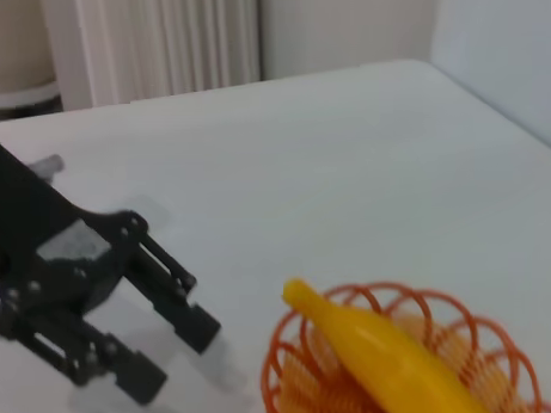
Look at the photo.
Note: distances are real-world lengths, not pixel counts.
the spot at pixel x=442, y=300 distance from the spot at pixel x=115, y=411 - 19.6 cm
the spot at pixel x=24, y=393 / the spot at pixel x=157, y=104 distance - 36.4 cm
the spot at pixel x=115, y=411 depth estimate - 36.5 cm
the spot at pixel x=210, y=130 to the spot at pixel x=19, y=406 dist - 32.3 cm
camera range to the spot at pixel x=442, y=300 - 42.6 cm
